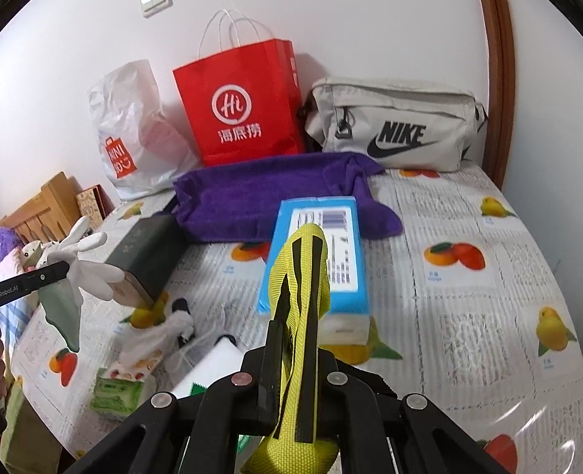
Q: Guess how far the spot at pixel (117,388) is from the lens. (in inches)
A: approximately 6.6 inches
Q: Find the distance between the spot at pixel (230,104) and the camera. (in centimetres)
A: approximately 45.9 centimetres
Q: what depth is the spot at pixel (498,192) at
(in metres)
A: approximately 0.375 metres
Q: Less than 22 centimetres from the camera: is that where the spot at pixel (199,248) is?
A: nope
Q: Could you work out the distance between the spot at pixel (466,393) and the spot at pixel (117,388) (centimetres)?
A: approximately 31.5 centimetres
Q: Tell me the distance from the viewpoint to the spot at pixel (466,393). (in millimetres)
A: approximately 149 millimetres
